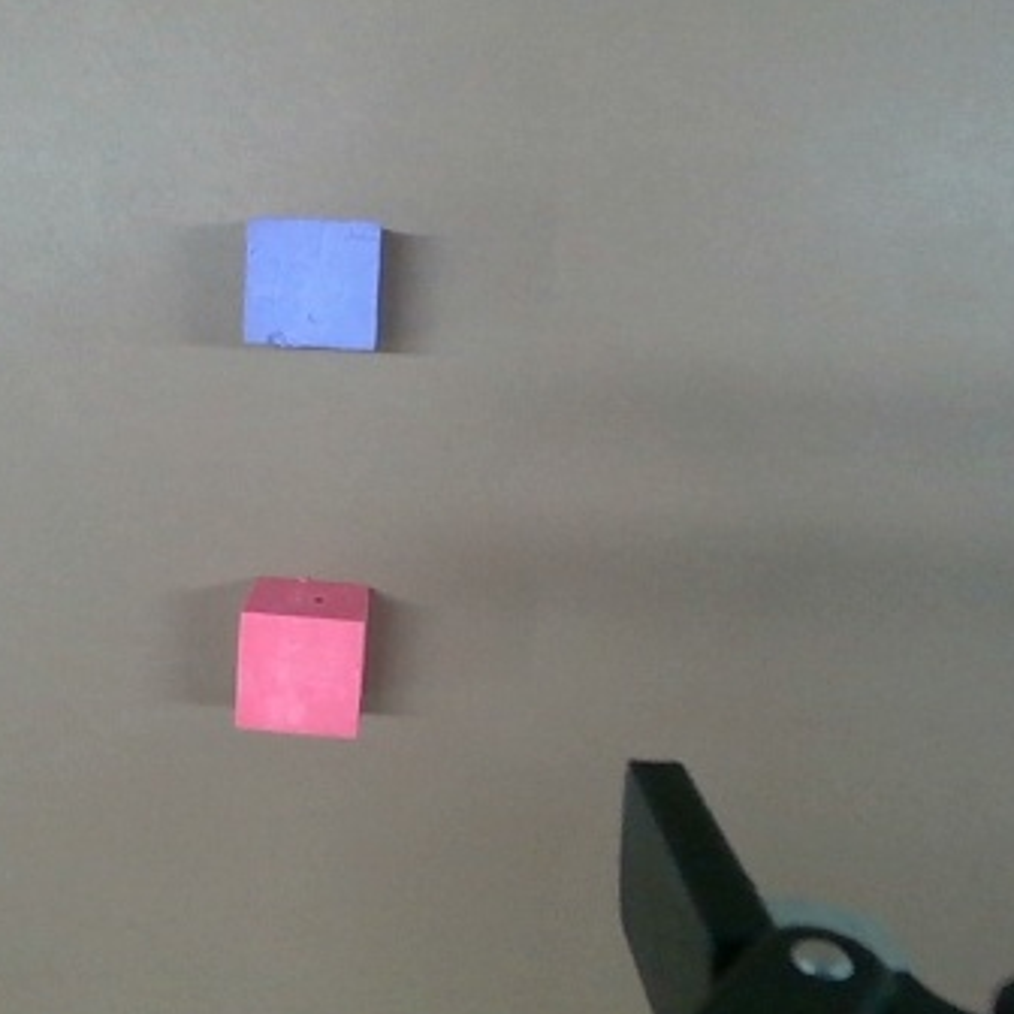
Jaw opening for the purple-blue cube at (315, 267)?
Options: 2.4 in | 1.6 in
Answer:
2.4 in
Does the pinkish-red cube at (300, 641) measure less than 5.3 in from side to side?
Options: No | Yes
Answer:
Yes
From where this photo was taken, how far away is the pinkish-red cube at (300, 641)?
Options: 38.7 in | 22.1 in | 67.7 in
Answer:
22.1 in
